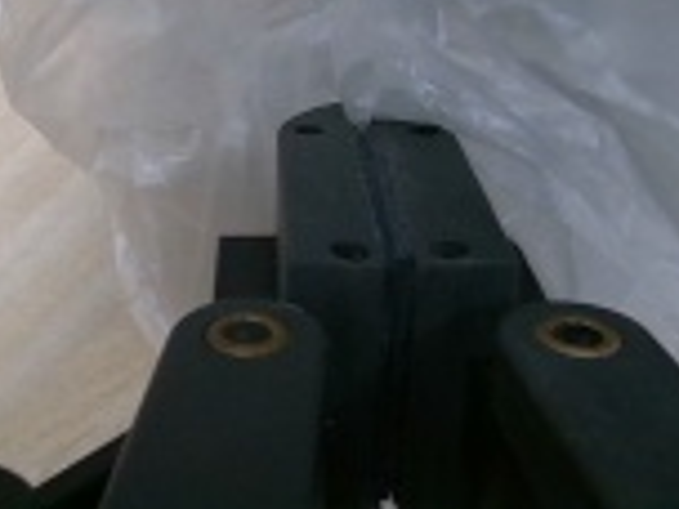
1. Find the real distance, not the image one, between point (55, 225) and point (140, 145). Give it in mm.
21
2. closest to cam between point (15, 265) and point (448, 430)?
point (448, 430)
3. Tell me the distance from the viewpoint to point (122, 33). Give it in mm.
103
